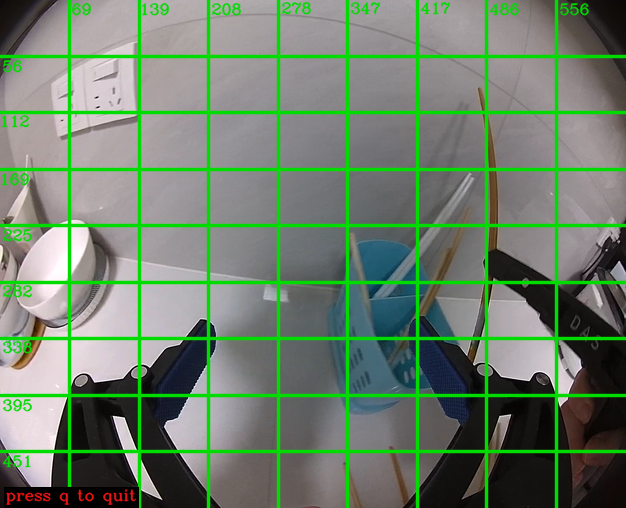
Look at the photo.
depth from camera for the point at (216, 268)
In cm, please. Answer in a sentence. Seen from the camera, the point at (216, 268) lies at a depth of 33.4 centimetres.
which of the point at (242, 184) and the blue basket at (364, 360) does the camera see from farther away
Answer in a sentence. Of the two, the point at (242, 184) and the blue basket at (364, 360), the farther is the point at (242, 184).
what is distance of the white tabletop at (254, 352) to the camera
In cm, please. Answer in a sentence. The white tabletop at (254, 352) lies at roughly 27.5 centimetres from the camera.
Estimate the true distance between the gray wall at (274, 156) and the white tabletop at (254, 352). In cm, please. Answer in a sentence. Measured point to point, the gray wall at (274, 156) and the white tabletop at (254, 352) are 22.3 centimetres apart.
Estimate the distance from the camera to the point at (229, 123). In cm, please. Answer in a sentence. Looking through the camera, the point at (229, 123) is about 18.8 centimetres away.
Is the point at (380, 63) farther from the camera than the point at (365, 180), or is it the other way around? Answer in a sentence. Of the point at (380, 63) and the point at (365, 180), the one farther from the camera is the point at (365, 180).
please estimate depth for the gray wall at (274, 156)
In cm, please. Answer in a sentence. The range from the camera to the gray wall at (274, 156) is 21.5 centimetres.
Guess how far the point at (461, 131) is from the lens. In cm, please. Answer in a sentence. The camera is separated from the point at (461, 131) by 17.9 centimetres.
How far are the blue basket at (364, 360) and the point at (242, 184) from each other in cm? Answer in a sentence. The distance separating the blue basket at (364, 360) and the point at (242, 184) is roughly 20.8 centimetres.
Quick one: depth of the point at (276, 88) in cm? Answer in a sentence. From the lens, the point at (276, 88) is about 16.7 centimetres away.
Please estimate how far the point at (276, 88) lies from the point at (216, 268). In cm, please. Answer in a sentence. Between the point at (276, 88) and the point at (216, 268), the distance is 25.5 centimetres.
